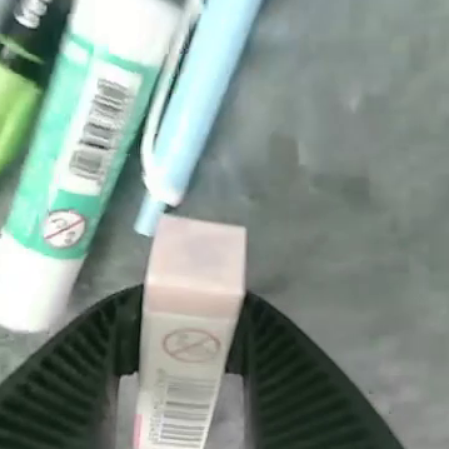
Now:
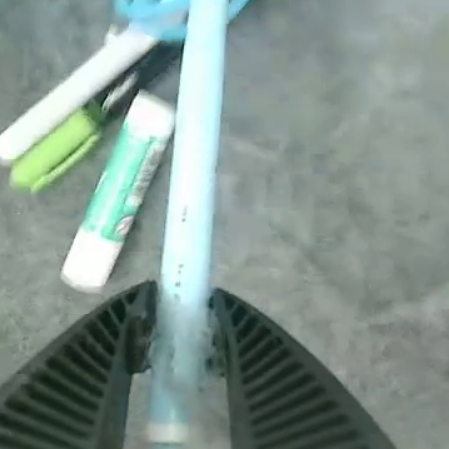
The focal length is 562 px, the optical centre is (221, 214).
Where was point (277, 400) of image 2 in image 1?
on the gripper
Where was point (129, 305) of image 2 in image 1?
on the gripper
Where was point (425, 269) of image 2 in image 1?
out of view
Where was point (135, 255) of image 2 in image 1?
[98, 271]
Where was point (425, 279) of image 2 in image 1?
out of view
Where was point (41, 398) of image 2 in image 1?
on the gripper
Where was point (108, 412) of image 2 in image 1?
on the gripper
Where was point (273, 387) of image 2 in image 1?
on the gripper
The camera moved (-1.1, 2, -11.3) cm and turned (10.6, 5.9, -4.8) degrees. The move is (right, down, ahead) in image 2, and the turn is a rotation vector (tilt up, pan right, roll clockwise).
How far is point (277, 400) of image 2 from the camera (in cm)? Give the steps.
In image 1: it moves with the camera, so can't triangulate
Depth ≈ 9.6 cm
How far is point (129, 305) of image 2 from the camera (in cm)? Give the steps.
In image 1: it moves with the camera, so can't triangulate
Depth ≈ 12.0 cm
